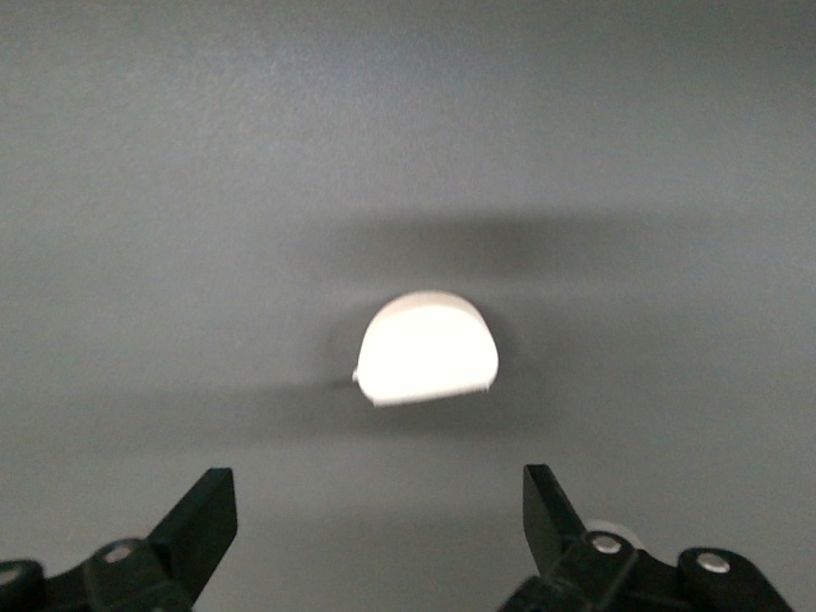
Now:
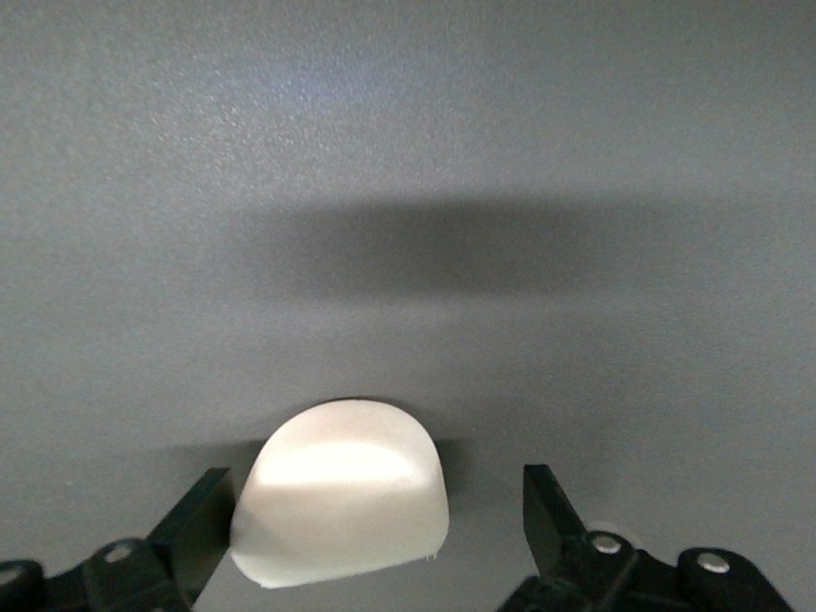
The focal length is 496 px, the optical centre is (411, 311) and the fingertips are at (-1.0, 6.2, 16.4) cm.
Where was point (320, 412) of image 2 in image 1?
[412, 298]
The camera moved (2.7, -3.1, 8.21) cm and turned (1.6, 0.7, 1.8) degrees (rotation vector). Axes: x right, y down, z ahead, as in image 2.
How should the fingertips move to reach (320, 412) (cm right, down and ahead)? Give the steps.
Match in image 1: (412, 298)
Lens distortion: small
Corrected for the turn = (412, 298) rotated by (-1.6, -0.7, -1.8) degrees = (406, 312)
Parallax in y = 312 - 412 = -100 px
Pixels from centre = 312 - 311 = 1 px
Depth = (focal length * move down - pixels from centre * move ahead) / parallax = (496 * (-3.1) - 1 * 8.21) / (-100) = (-1537.6 - 8.21) / (-100) = -1545.81 / (-100) = 15.5 cm
Right of the camera = (x - centre x) * depth / focal length = (320 - 411) * 15.5 / 496 = -2.8 cm
Down from the camera = (y - centre y) * depth / focal length = (412 - 311) * 15.5 / 496 = 3.2 cm
Offset = (right, down, depth) - fingertips = (-2.8, 3.2, 15.5) - (-1.0, 6.2, 16.4) = (-1.8, -3.0, -0.9) cm
Between the fingers? no
